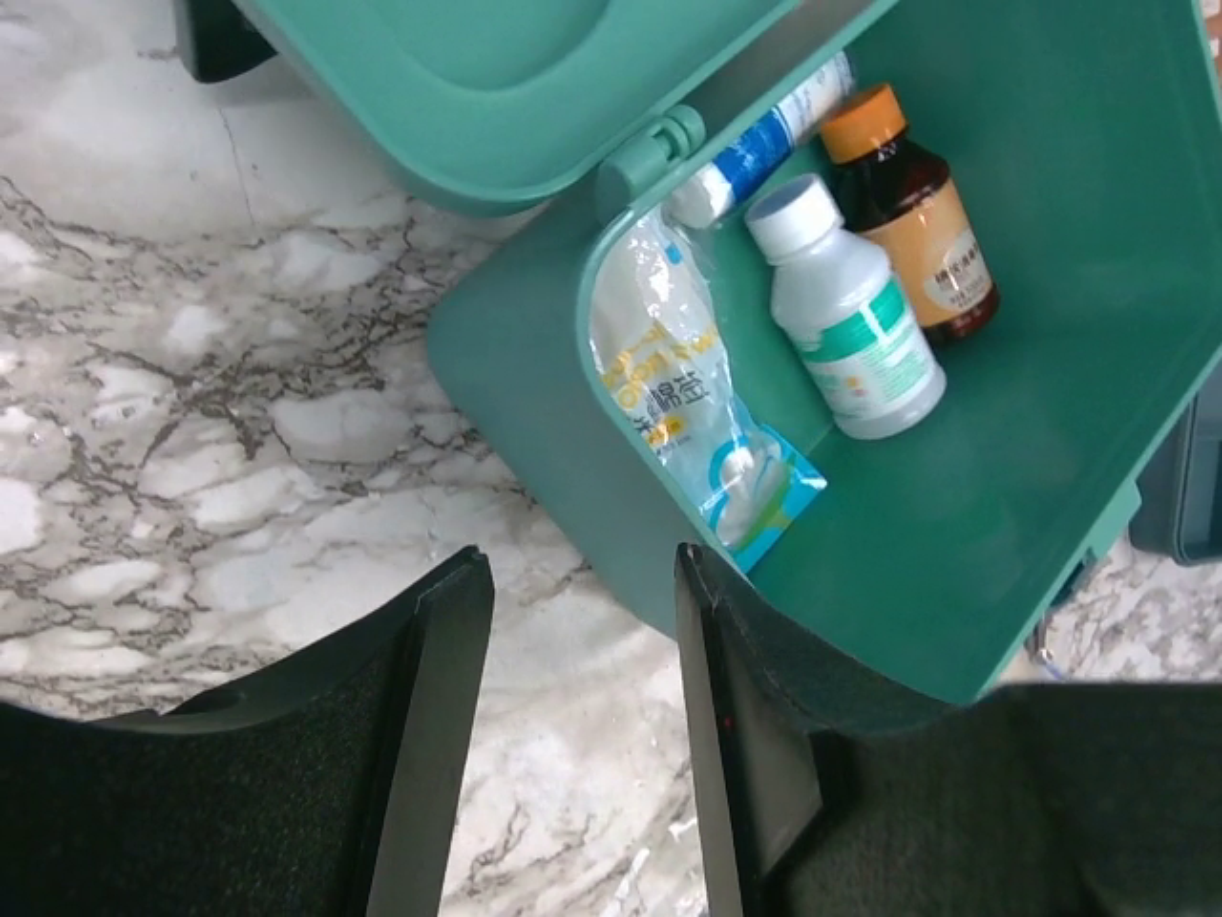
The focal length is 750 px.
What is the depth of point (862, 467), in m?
0.291
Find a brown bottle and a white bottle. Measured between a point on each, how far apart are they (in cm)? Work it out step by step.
Brown bottle: pixel (898, 191), depth ≈ 27.7 cm
White bottle: pixel (842, 306), depth ≈ 26.6 cm
Offset in the image plane ≈ 5.1 cm
Depth offset = 27.7 − 26.6 = 1.1 cm
Straight-line distance = √(offset in the image plane² + depth offset²) = √(5.1² + 1.1²) = 5.2 cm
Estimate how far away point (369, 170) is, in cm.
22.4
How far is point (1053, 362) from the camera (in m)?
0.281
